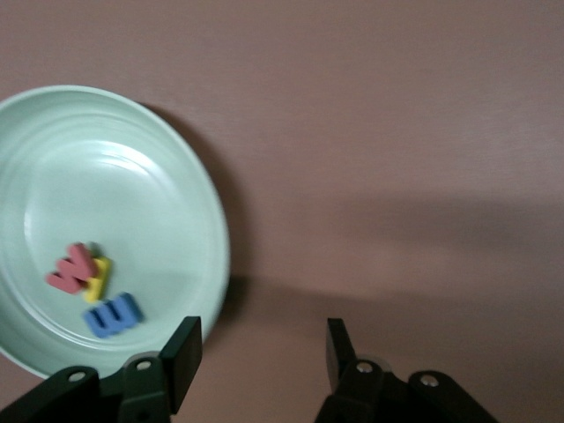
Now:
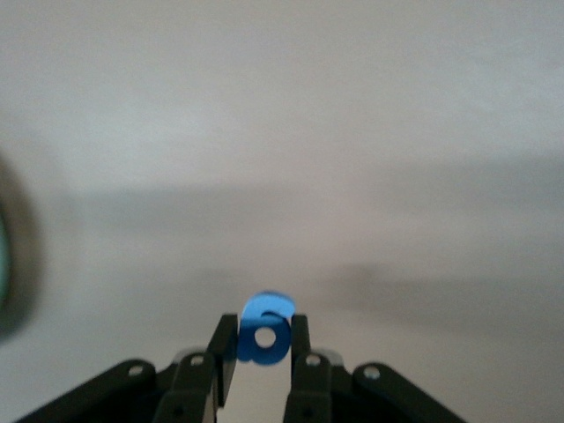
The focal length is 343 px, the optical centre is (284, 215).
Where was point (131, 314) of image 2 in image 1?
hidden
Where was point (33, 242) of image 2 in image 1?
[241, 268]
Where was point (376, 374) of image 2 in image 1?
on the gripper
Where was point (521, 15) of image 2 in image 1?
out of view
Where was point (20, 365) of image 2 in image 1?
hidden
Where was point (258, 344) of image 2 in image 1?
moved
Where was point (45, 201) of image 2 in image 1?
[270, 228]
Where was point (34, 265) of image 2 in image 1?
[235, 293]
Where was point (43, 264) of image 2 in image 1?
[246, 293]
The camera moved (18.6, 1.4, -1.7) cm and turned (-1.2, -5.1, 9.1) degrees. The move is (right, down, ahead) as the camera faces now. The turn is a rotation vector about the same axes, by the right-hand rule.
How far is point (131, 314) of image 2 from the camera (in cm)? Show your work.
Match in image 1: hidden, so can't triangulate
Estimated depth ≈ 25.2 cm
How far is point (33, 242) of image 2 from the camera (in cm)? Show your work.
Match in image 1: (241, 268)
Lens distortion: small
Corrected for the turn = (241, 268) rotated by (1.2, 5.1, -9.1) degrees = (280, 264)
Shift in x = 280 - 33 = 247 px
Pixels from centre = 280 - 284 = -4 px
Depth = (focal length · move right - pixels from centre · move ahead) / shift = (343 · 18.6 - (-4) · (-1.7)) / 247 = (6379.8 - 6.8) / 247 = 6373 / 247 = 25.8 cm
